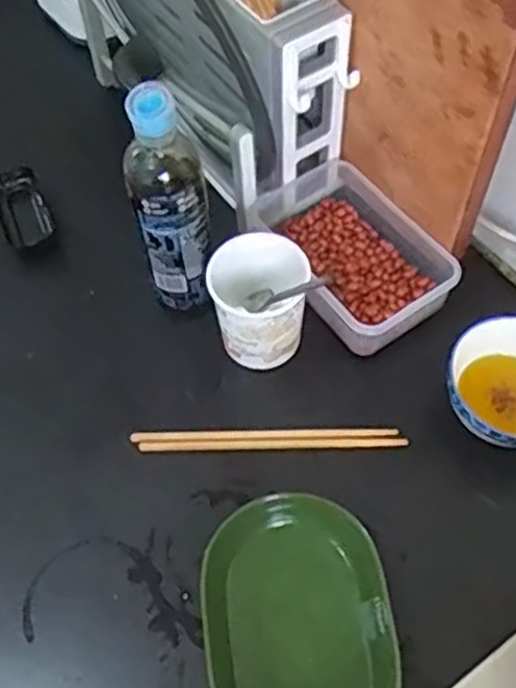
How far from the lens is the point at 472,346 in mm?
658

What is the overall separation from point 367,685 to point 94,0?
71.6cm

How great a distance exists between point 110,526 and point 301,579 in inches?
6.55

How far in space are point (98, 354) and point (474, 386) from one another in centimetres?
34.8

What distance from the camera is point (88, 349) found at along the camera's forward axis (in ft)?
2.298

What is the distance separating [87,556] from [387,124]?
451 mm

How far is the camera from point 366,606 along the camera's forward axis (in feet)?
1.858

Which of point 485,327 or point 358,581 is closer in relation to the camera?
point 358,581

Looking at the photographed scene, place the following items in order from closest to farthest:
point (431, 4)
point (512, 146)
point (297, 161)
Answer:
point (431, 4), point (512, 146), point (297, 161)

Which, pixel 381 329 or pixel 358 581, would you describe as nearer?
pixel 358 581

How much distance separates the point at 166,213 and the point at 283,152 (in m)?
0.160

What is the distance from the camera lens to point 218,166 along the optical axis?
798 mm

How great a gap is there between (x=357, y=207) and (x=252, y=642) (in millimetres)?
433

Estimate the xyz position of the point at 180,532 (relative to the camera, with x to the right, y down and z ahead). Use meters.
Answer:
(-0.065, 0.157, 0.619)

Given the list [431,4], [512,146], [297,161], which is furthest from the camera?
[297,161]

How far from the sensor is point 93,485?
0.641m

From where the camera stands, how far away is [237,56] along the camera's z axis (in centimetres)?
59.8

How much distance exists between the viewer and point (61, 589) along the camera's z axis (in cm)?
59.9

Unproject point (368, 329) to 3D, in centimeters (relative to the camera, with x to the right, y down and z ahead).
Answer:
(9.7, -1.3, 64.6)

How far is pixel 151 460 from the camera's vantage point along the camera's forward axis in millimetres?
655

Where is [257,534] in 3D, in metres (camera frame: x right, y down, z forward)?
(0.000, 0.152, 0.592)

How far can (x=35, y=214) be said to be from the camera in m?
0.766

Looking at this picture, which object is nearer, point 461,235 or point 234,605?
point 234,605
